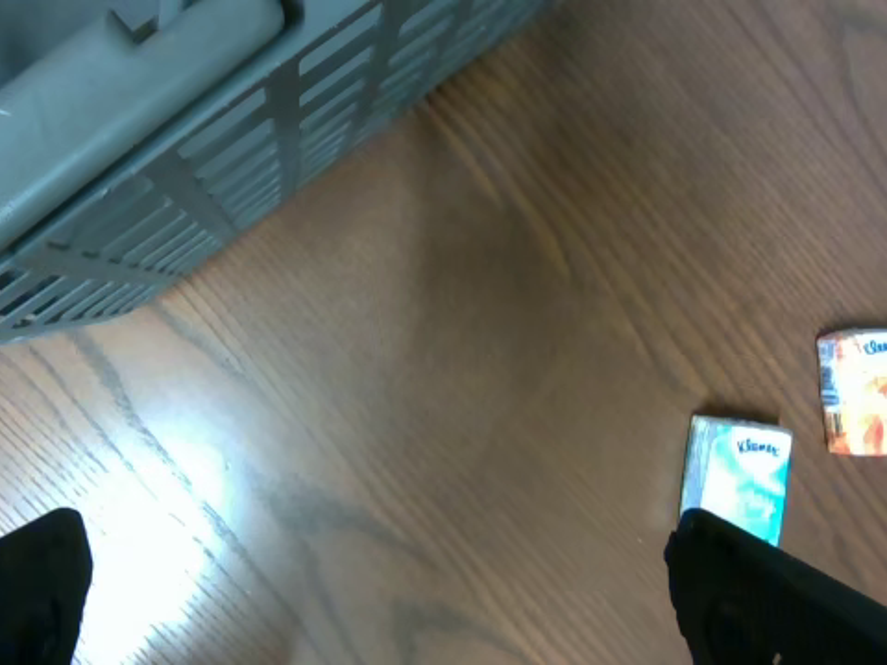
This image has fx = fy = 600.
The left/right displacement of the snack bag near (x=873, y=359) relative to the tool tip is 0.30 m right.
The approach depth from the fingertips to the snack bag near (x=873, y=359) is about 0.24 m.
